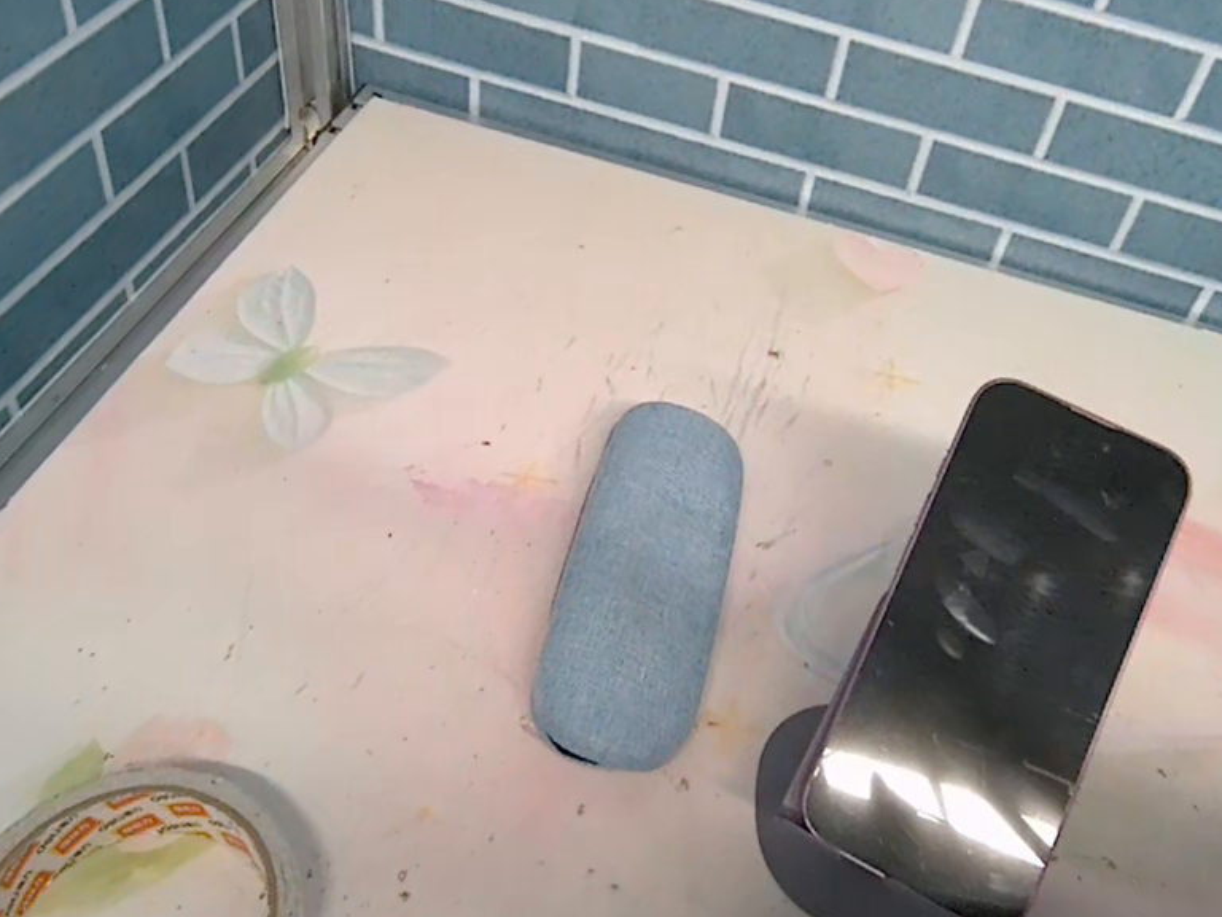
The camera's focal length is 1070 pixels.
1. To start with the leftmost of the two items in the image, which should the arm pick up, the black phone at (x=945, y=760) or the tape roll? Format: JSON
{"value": "the tape roll"}
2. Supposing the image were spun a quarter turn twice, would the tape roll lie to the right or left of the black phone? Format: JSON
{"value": "right"}
